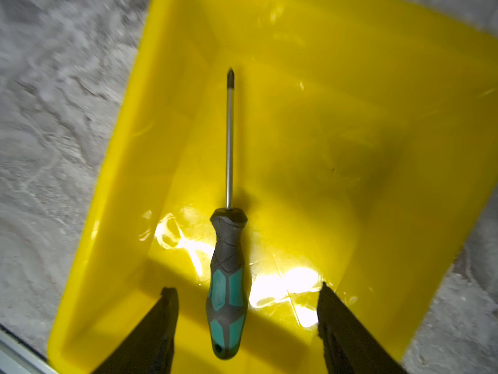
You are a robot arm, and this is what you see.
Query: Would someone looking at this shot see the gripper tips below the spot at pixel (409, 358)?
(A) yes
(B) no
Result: B
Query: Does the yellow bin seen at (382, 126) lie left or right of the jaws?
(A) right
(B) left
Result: A
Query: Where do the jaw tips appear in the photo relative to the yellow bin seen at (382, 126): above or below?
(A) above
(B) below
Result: B
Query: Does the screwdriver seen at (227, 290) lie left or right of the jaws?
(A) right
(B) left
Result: B
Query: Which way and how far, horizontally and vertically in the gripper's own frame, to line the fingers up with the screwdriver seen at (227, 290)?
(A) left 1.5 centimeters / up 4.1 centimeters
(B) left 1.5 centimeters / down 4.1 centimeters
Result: B
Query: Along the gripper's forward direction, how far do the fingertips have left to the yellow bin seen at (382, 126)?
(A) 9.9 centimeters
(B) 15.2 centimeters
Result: A
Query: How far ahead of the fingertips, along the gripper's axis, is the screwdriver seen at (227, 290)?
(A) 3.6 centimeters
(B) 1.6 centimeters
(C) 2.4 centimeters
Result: A
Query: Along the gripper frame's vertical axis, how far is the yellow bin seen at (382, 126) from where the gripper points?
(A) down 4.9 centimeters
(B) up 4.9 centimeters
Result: B
